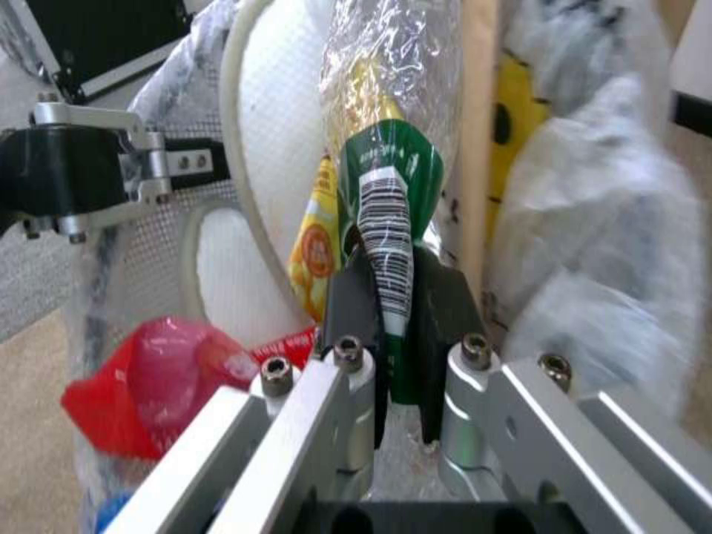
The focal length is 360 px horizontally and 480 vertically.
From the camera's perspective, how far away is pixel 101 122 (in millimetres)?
158

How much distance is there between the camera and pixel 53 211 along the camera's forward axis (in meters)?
0.147

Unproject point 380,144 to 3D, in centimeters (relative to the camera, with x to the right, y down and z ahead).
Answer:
(0.7, -2.9, 11.3)

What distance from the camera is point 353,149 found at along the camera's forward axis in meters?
0.116

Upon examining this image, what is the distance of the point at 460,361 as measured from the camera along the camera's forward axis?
8.8 cm

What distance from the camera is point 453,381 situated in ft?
0.287

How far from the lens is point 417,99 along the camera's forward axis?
4.56 inches

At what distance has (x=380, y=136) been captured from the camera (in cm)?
11.3

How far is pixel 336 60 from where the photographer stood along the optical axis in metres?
0.126

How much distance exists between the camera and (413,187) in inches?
4.57
